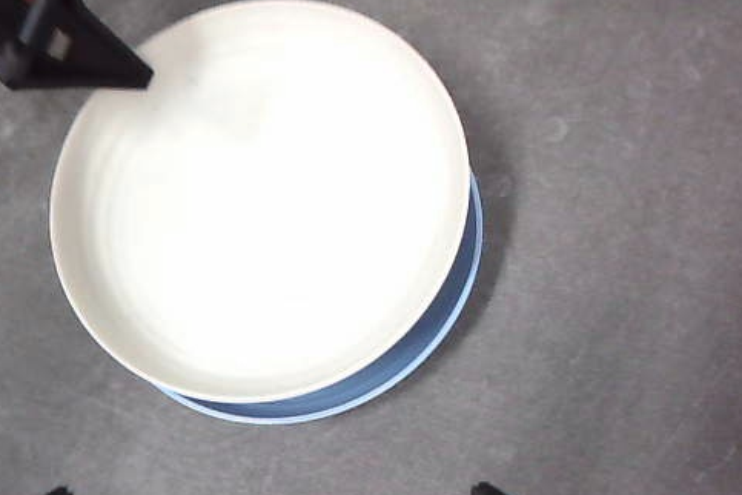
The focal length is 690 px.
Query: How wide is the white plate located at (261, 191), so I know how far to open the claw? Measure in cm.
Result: 20cm
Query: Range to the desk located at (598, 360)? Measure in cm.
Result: 33cm
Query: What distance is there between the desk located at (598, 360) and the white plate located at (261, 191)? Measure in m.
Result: 0.19m
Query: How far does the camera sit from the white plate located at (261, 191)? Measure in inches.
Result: 14in
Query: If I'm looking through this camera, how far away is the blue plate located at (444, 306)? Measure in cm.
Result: 33cm
